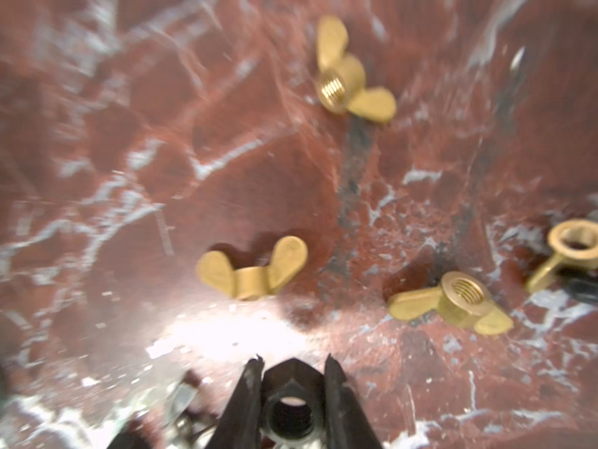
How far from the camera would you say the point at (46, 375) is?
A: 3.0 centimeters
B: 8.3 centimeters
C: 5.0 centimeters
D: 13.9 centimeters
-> D
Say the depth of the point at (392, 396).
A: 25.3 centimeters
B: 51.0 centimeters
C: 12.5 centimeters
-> C
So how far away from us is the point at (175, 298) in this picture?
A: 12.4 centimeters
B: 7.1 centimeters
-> A
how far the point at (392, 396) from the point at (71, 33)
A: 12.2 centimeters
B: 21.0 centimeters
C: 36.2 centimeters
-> B
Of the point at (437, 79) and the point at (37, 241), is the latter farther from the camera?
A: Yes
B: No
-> A
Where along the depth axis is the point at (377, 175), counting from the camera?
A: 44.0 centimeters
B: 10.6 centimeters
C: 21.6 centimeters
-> B
